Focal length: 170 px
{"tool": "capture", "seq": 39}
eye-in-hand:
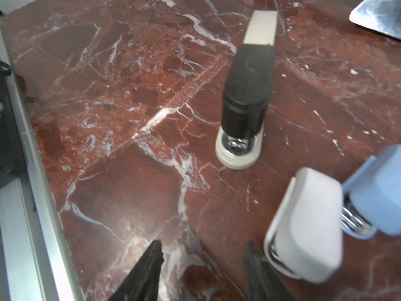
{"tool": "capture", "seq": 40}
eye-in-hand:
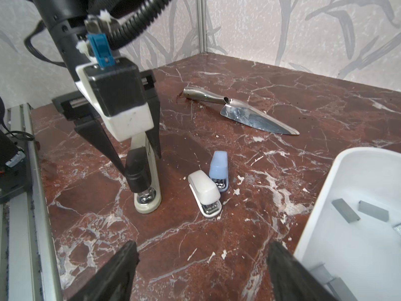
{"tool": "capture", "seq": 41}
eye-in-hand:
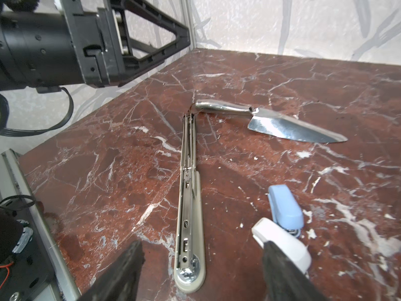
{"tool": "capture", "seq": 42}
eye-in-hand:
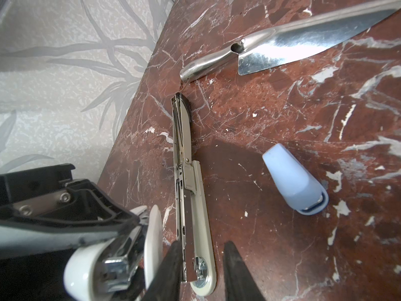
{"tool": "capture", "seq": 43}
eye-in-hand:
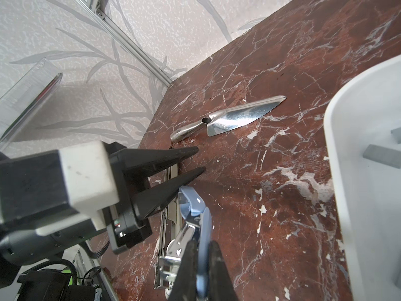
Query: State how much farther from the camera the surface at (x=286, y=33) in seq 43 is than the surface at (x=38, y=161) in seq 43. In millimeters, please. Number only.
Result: 290
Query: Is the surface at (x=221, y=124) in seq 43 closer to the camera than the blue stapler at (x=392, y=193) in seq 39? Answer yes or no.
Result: No
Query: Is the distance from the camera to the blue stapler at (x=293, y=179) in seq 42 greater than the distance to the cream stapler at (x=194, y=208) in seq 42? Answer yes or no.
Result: No
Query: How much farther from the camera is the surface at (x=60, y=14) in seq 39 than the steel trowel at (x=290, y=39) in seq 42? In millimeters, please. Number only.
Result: 90
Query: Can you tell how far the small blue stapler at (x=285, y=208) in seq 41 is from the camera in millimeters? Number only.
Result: 198
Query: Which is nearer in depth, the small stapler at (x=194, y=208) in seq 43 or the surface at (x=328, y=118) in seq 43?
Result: small stapler at (x=194, y=208) in seq 43
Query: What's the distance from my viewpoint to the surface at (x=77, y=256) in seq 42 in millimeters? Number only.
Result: 78
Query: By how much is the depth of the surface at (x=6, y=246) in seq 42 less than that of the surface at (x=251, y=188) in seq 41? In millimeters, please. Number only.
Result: 179
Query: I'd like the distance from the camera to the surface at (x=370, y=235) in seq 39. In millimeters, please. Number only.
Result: 107
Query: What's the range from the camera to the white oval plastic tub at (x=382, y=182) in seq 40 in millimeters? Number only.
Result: 201
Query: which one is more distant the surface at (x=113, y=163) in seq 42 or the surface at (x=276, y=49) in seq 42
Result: surface at (x=113, y=163) in seq 42
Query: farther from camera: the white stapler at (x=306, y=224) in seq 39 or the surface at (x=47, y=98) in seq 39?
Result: surface at (x=47, y=98) in seq 39
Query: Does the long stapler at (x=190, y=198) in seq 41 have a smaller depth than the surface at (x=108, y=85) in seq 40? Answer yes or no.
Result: No
